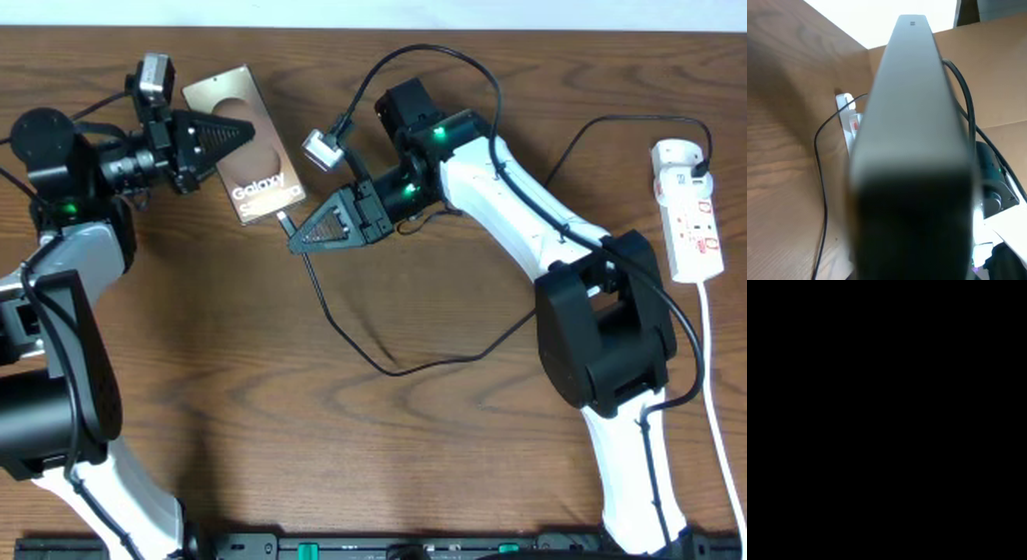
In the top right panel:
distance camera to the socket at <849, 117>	65.5 cm
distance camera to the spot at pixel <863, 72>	97.4 cm
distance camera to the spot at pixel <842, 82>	73.1 cm
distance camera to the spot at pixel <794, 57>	50.5 cm
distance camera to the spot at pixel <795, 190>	43.1 cm
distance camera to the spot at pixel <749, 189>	34.1 cm
